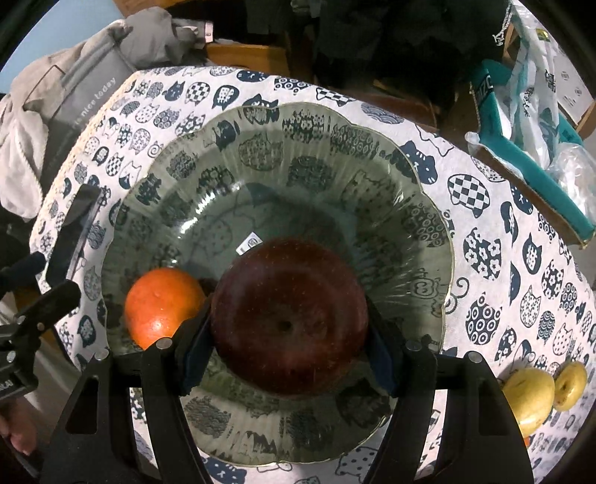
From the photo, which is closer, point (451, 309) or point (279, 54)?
point (451, 309)

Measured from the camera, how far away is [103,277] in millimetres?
147

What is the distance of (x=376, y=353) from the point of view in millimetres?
79

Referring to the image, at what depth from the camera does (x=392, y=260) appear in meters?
0.143

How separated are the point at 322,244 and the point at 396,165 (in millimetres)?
82

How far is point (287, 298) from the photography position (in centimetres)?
7.8

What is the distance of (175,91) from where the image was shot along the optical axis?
0.782 ft

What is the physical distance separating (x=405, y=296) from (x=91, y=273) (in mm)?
319

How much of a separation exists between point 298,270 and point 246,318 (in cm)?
2.6

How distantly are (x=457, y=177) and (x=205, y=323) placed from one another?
201 millimetres

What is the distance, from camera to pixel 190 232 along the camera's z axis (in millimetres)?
196

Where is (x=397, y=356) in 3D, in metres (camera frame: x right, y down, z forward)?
(0.038, 0.041, 0.067)

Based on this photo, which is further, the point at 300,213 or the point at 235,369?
the point at 300,213

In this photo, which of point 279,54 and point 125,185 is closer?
point 125,185

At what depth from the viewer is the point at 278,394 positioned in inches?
3.06

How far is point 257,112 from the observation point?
0.195 m

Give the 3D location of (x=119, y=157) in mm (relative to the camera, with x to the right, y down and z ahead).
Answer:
(-233, -116, 240)
